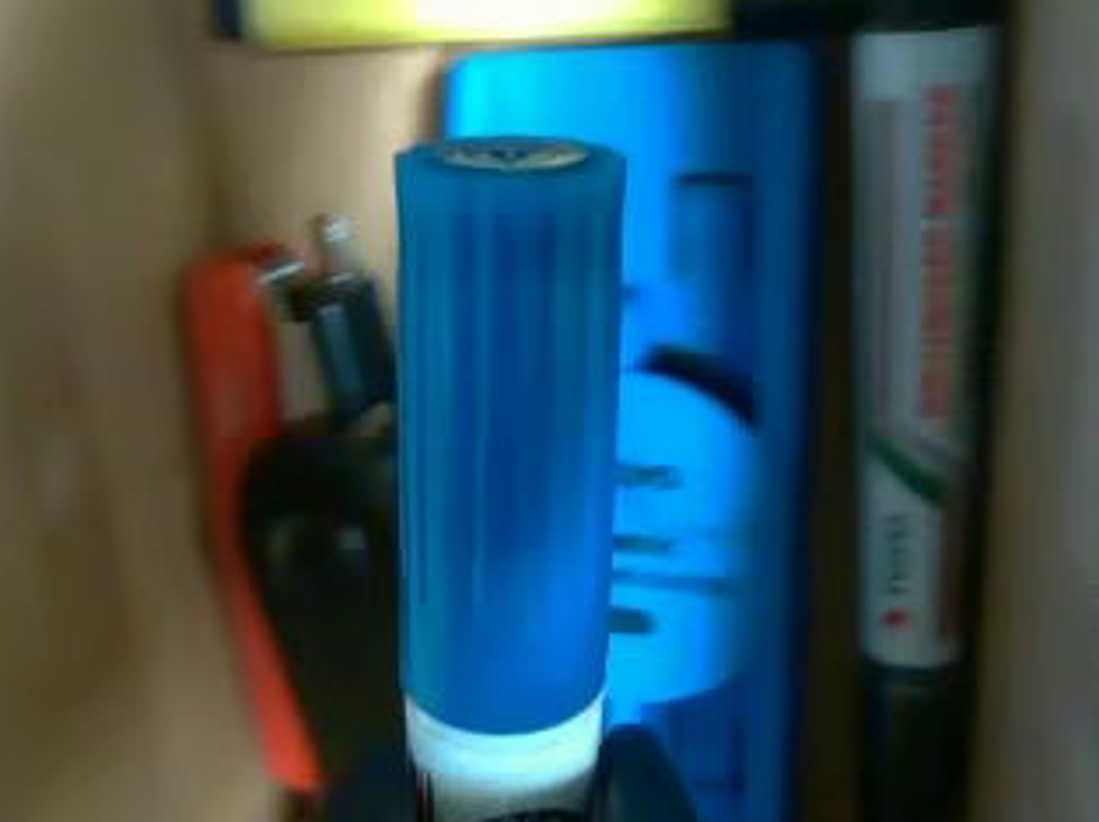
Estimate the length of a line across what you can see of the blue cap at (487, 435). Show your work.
Actual size ≈ 1.4 cm
Opposite edges: (400, 435), (614, 435)
Apparent size = 614 - 400 = 214 px
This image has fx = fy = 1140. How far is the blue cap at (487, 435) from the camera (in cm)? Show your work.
Distance = focal length · actual size / apparent size = 1140 · 1.4 / 214 = 7.5 cm
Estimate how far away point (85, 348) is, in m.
0.18
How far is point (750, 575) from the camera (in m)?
0.17
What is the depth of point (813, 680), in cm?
18.7
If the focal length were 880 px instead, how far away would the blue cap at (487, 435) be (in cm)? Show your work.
Distance = focal length · actual size / apparent size = 880 · 1.4 / 214 = 5.8 cm
